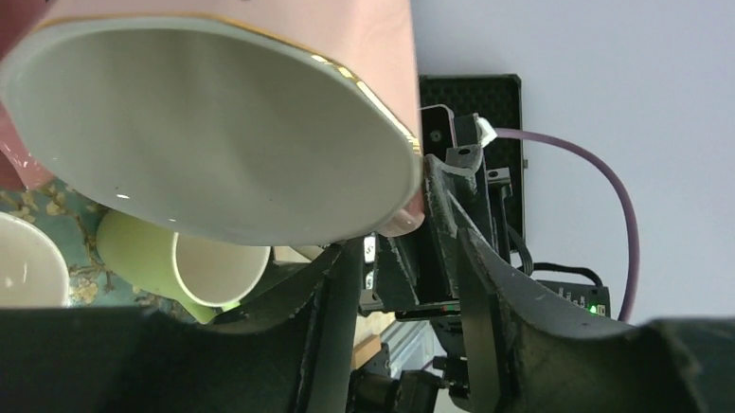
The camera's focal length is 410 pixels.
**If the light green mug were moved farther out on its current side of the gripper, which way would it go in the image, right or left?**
left

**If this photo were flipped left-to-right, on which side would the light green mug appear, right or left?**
right

